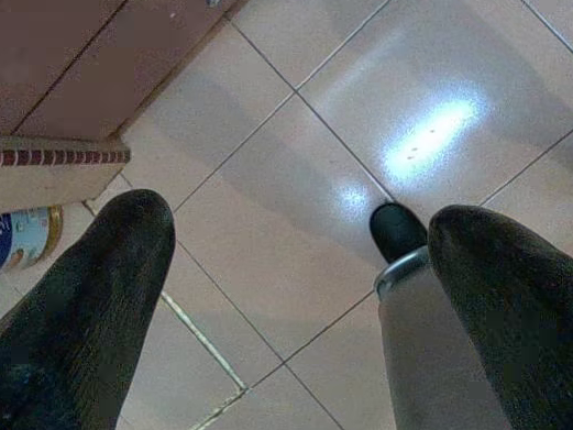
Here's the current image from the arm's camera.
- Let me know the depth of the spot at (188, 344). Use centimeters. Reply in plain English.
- From the viewpoint of this photo, the spot at (188, 344) is 69.5 centimeters away.
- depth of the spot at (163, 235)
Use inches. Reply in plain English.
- The depth of the spot at (163, 235) is 3.7 inches.
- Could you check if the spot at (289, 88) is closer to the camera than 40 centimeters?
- No
